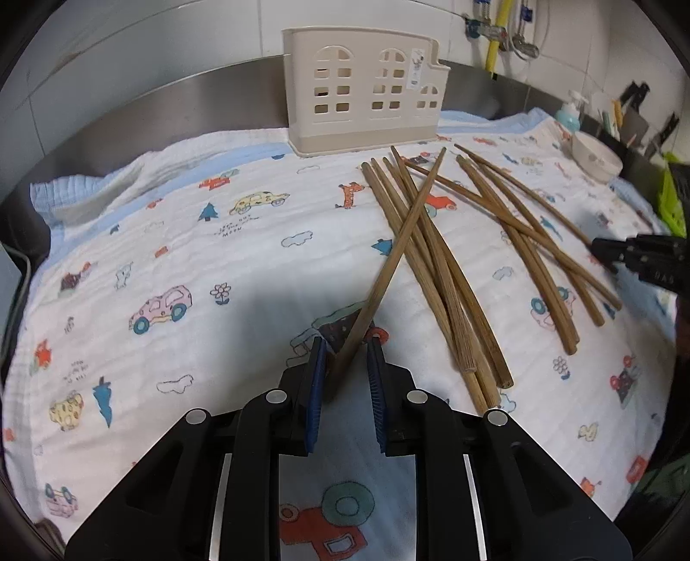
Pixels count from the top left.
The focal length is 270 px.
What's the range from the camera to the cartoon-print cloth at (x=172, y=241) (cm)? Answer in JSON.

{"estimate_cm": 17.6}

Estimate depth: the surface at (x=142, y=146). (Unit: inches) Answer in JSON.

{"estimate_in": 8.5}

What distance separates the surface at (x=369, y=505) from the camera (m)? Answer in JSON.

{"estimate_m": 0.080}

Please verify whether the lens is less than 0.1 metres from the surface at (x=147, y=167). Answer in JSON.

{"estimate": false}

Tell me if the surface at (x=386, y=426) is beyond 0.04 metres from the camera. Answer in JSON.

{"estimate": true}

